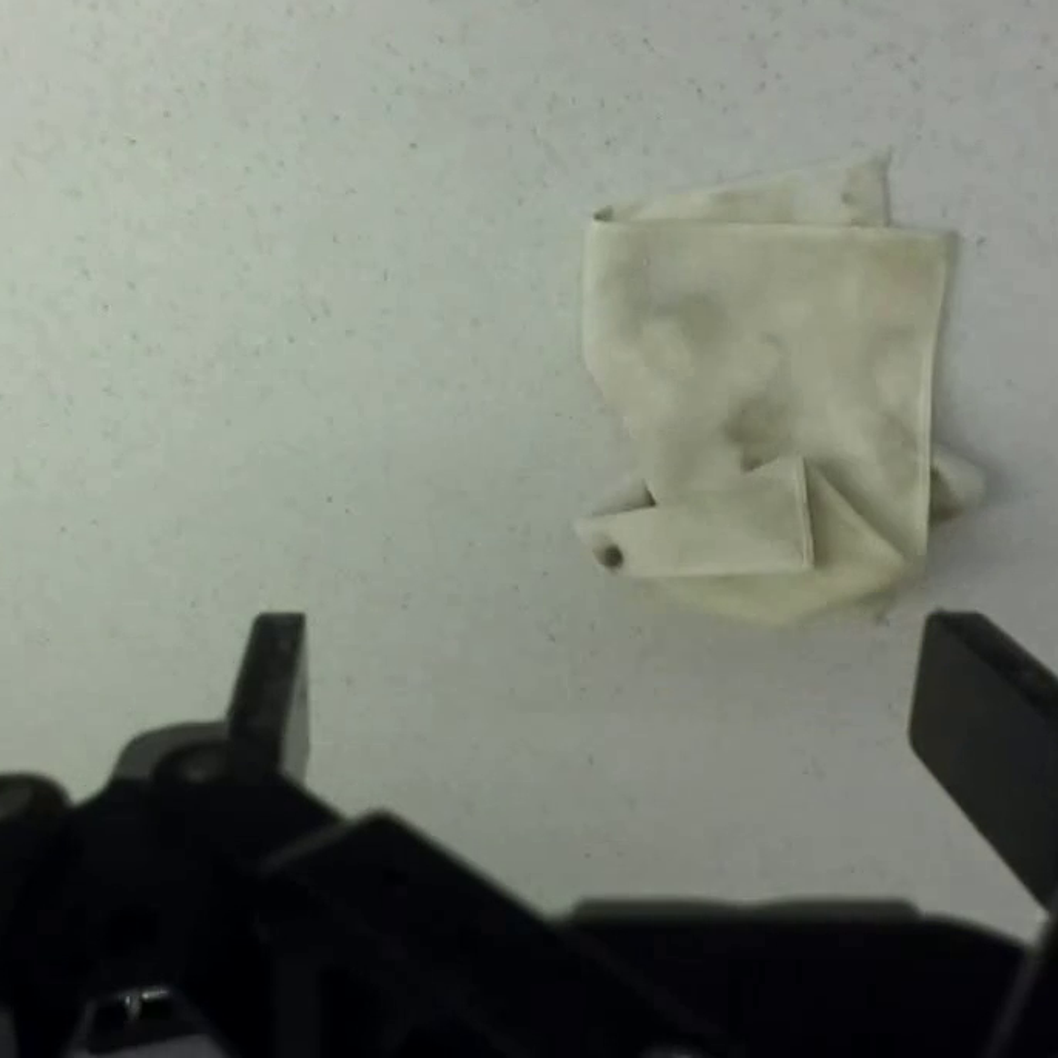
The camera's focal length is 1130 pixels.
> Hey, how wide's the towel? Use inches.
5.6
> How far does the towel lie from the point of view of this shot? Use inches.
19.4
